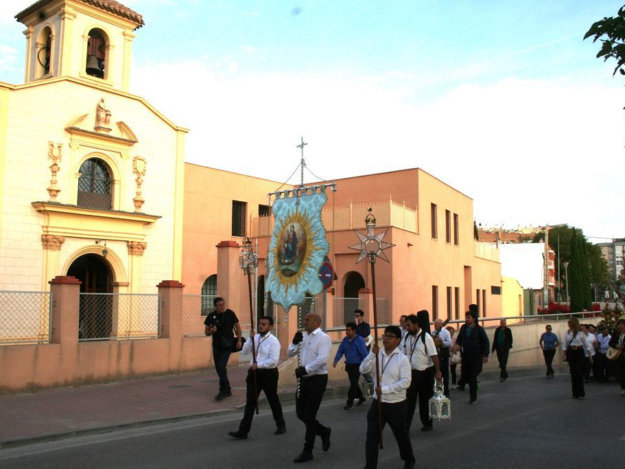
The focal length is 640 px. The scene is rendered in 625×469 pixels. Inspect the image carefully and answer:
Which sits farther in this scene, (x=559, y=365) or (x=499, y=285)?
(x=499, y=285)

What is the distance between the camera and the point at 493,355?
2164 centimetres

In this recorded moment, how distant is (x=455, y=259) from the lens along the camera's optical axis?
109ft

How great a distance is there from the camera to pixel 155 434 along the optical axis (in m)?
9.61

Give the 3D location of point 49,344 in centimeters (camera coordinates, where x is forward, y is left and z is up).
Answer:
(1338, 551, -230)

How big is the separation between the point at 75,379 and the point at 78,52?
1303 centimetres

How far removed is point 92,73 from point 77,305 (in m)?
12.1

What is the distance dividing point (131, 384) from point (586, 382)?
12.5m

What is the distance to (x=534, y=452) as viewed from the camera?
8209 millimetres

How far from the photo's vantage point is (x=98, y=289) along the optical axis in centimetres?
2335

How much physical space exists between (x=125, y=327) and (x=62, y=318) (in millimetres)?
1849

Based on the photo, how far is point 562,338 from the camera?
2776cm

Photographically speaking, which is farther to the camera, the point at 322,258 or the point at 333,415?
the point at 322,258

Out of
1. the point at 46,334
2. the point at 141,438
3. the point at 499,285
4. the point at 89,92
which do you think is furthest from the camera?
the point at 499,285

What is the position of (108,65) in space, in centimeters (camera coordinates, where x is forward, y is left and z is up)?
(2311, 737, 611)

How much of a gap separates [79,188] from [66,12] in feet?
19.7

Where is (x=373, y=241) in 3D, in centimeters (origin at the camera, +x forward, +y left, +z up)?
(941, -90, -10)

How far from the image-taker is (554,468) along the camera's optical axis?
24.3ft

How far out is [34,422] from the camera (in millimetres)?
10119

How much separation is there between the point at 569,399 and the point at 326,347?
764cm

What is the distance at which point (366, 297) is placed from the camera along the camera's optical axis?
67.7ft

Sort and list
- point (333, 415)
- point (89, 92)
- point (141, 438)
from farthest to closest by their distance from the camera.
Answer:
point (89, 92) → point (333, 415) → point (141, 438)

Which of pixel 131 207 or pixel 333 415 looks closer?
pixel 333 415
